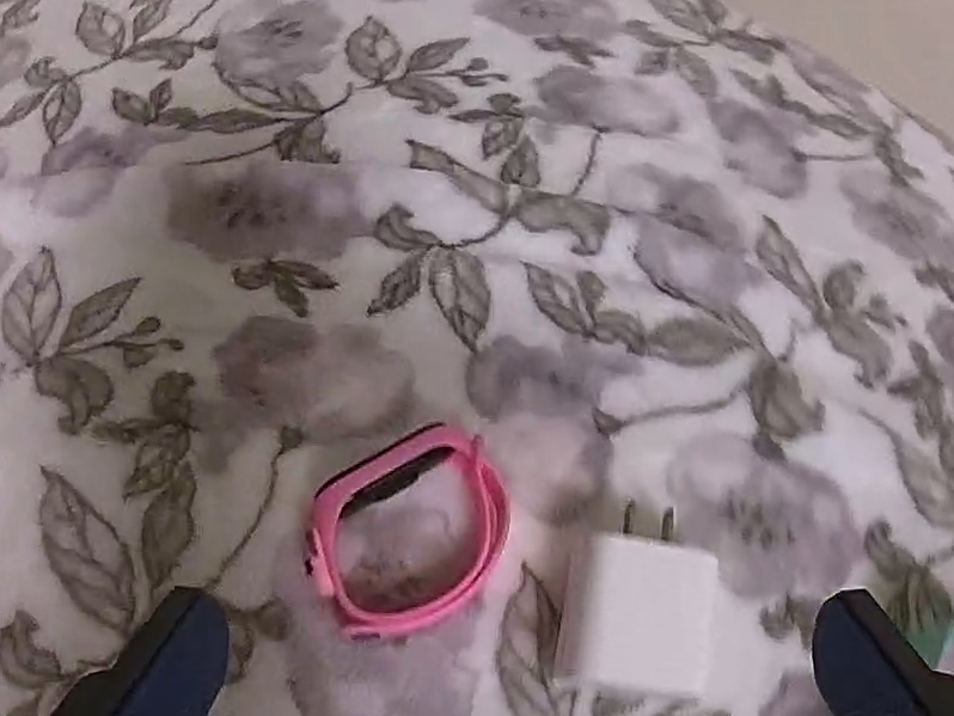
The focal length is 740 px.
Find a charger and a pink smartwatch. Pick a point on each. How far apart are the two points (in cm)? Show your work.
Charger: pixel (635, 629), depth ≈ 18.8 cm
Pink smartwatch: pixel (422, 452), depth ≈ 20.8 cm
Offset in the image plane ≈ 7.5 cm
Depth offset = 20.8 − 18.8 = 2.0 cm
Straight-line distance = √(offset in the image plane² + depth offset²) = √(7.5² + 2.0²) = 7.8 cm
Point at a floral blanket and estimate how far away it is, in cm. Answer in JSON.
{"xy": [130, 182], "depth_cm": 24.0}
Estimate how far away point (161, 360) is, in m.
0.23
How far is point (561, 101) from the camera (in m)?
0.31
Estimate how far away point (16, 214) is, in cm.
23.3
